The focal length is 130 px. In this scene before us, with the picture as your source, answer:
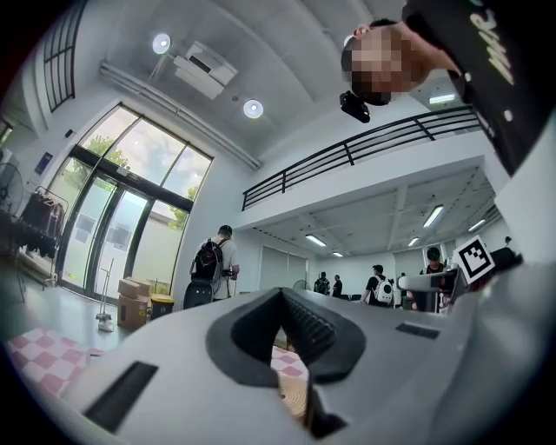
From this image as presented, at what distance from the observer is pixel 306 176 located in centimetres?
269.4

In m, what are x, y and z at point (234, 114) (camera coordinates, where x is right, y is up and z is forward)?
(-1.434, 3.594, 3.461)

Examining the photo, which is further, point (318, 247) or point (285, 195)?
point (318, 247)

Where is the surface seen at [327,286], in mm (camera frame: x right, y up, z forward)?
(1678, -2190, 4131)

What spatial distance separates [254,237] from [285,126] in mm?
3816

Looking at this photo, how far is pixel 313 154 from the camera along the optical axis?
2.790m

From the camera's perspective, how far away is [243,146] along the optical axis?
4.215 m

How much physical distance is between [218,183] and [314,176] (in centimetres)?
265.0

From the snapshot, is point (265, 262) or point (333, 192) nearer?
point (333, 192)

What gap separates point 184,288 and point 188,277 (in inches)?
9.38

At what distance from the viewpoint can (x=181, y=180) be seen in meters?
2.868

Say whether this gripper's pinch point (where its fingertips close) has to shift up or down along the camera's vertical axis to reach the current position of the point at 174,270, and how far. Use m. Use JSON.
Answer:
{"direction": "down", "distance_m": 0.997}

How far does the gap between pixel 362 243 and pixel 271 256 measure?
11.902 feet

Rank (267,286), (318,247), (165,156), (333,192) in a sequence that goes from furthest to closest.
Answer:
(318,247)
(267,286)
(165,156)
(333,192)

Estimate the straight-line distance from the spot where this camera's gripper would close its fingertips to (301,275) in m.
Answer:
6.296

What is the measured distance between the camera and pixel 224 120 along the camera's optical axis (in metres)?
3.620

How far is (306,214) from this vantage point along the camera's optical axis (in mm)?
2756

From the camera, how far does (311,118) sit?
3085 mm

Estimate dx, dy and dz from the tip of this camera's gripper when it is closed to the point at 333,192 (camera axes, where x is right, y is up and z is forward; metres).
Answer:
(0.854, 0.540, 1.845)

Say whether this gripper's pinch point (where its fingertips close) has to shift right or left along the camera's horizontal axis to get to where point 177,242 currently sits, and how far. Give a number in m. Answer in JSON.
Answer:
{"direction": "left", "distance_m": 2.349}

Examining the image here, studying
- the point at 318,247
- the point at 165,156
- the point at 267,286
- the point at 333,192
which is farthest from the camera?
the point at 318,247

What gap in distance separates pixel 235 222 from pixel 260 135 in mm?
3327

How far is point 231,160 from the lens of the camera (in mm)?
4010

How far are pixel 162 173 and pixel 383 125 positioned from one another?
498.3cm

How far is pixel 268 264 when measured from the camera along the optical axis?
14.391 ft

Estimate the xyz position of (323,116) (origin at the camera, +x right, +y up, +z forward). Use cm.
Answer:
(120.8, 286.3, 284.8)

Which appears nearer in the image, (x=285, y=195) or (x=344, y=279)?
(x=285, y=195)
